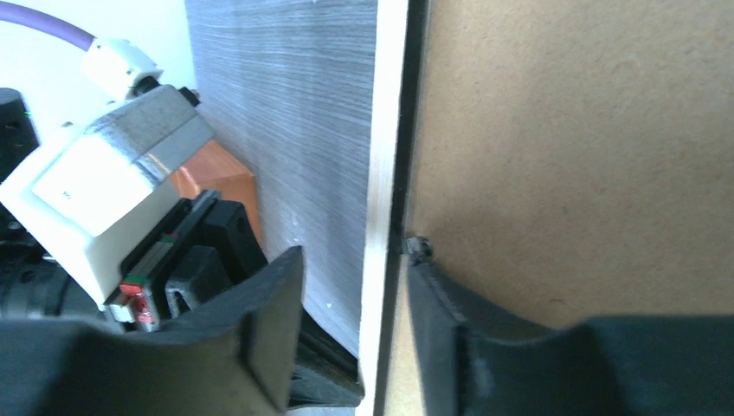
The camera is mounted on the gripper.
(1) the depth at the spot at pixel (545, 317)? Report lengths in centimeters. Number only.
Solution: 11.6
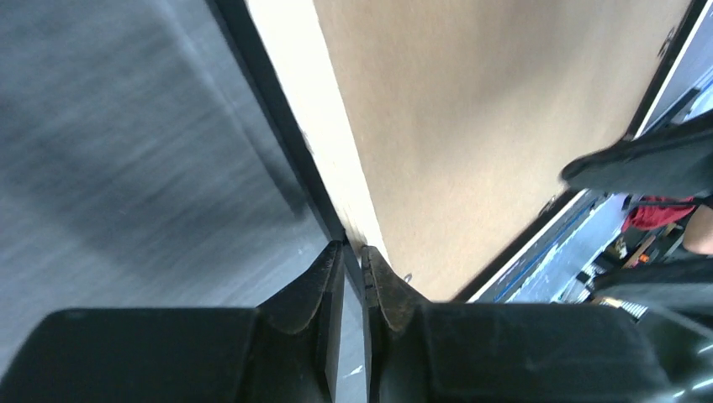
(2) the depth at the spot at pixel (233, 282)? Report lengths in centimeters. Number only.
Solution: 14.2
